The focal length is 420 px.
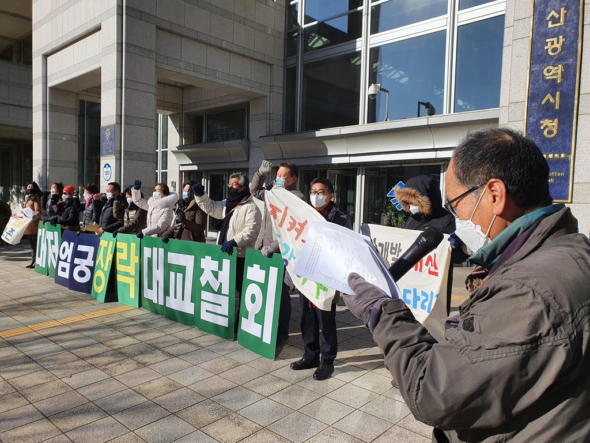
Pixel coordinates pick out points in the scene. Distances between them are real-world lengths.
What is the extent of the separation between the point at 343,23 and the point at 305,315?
10.7m

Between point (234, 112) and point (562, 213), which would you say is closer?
point (562, 213)

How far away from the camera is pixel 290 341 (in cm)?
498

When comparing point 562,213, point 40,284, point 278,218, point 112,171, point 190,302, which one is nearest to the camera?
point 562,213

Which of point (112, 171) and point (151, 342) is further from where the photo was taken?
point (112, 171)

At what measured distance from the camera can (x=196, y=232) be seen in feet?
23.0

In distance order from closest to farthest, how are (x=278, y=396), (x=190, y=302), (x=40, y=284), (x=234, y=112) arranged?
(x=278, y=396) → (x=190, y=302) → (x=40, y=284) → (x=234, y=112)

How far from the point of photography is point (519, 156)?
4.24 ft

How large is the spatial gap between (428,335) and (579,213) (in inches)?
273

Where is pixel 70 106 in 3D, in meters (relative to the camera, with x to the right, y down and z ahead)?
(-7.55, -3.86, 13.95)

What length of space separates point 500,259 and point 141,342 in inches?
175

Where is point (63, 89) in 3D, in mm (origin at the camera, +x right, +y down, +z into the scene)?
(-7625, -4340, 13711)

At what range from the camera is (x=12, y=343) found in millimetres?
4742

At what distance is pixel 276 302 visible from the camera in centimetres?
428

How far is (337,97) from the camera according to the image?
12.5m

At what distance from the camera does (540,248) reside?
1169 mm

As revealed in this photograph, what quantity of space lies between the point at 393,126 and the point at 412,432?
8293mm

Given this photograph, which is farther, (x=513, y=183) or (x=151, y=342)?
(x=151, y=342)

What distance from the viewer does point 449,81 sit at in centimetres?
1017

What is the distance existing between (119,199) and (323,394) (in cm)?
576

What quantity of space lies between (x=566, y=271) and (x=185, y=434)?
280 cm

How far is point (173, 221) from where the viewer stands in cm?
705

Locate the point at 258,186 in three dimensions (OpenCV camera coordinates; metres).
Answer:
(-0.46, -0.45, 5.29)
